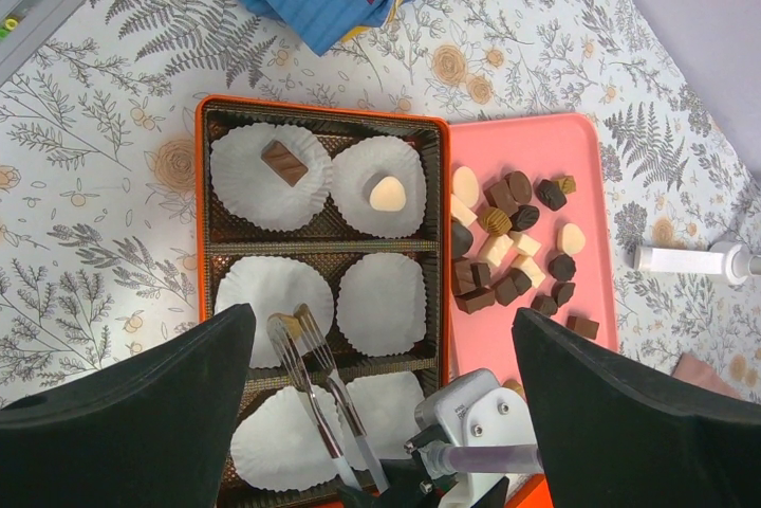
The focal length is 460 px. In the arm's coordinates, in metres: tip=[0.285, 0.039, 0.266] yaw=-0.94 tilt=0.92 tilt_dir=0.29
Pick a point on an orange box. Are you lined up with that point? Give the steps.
Orange box: at (199, 212)
Spot straight below the gripper: (269, 274)
Offset right in the image ≈ -0.054 m
Offset up in the image ≈ 0.047 m
Image right, in the arm's axes = (cos(yaw), sin(yaw)) = (cos(-0.94), sin(-0.94)) = (0.590, -0.808)
Image up, in the arm's axes = (-sin(yaw), cos(yaw)) = (0.808, 0.590)
Move = offset right * image right + offset up * image up = -0.054 * (0.590, -0.808) + 0.047 * (0.808, 0.590) = (0.006, 0.071) m
Target = tip + move = (0.285, 0.039) + (0.006, 0.071) = (0.291, 0.110) m
Distance to move = sqrt(0.006^2 + 0.071^2) = 0.071 m
Lined up (within 0.02 m)? 0.071 >= 0.02, so no
